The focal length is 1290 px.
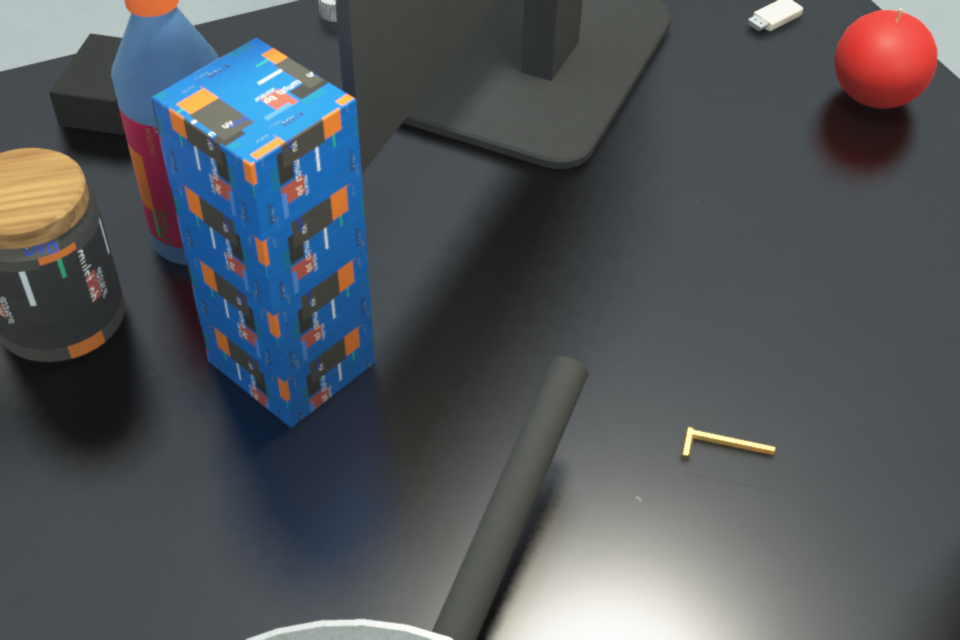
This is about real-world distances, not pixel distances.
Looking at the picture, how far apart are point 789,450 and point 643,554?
115mm

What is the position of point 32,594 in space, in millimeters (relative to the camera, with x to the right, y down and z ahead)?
(-236, 145, 681)

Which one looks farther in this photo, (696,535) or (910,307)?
(910,307)

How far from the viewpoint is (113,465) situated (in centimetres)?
73.7

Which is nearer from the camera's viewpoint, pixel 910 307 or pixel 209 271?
pixel 209 271

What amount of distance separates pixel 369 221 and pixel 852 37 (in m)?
0.37

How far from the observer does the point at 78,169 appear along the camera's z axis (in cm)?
73.9

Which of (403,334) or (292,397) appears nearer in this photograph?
(292,397)

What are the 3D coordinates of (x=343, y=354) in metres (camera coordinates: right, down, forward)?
(-0.080, 0.020, 0.757)

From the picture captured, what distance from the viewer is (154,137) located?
76.5cm

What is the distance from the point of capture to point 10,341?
2.543 feet

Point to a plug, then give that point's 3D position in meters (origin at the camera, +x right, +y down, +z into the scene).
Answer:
(775, 15), at (0.235, -0.242, 1.028)

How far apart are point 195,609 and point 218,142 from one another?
0.804ft

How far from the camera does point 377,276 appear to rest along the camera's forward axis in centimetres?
84.0

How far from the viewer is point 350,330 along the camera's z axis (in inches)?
29.49

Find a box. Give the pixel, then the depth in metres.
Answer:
(271, 224), 0.641 metres

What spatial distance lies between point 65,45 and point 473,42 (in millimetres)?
1498

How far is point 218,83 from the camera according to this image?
2.118 ft

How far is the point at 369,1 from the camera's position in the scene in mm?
691
